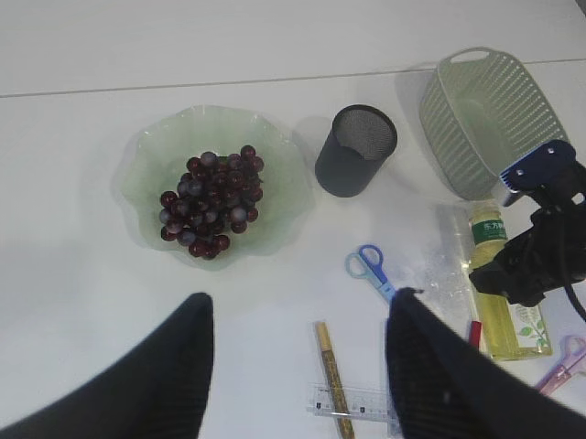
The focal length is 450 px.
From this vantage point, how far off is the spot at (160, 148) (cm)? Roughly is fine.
57 cm, roughly.
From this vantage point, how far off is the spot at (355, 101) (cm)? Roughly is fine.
71 cm, roughly.
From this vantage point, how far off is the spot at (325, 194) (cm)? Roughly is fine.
63 cm, roughly.
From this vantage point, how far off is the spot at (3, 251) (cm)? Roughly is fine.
52 cm, roughly.
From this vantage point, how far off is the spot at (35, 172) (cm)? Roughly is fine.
56 cm, roughly.
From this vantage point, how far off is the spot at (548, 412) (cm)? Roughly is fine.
7 cm, roughly.
